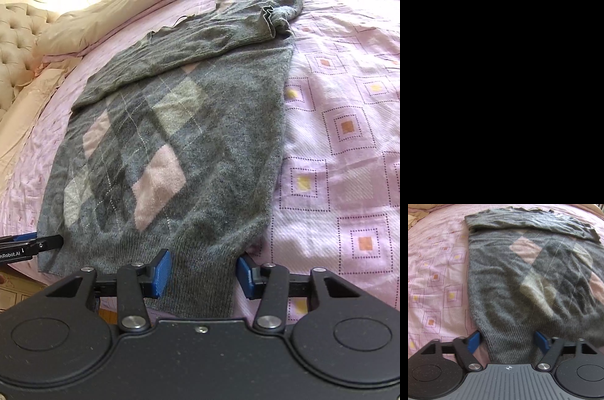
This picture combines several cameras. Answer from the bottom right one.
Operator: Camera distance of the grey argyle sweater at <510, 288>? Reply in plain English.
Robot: The distance from the camera to the grey argyle sweater at <510, 288> is 17.7 cm.
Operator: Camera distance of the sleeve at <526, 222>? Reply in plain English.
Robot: The distance from the camera to the sleeve at <526, 222> is 25.5 cm.
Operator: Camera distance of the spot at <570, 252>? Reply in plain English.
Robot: The distance from the camera to the spot at <570, 252> is 21.9 cm.
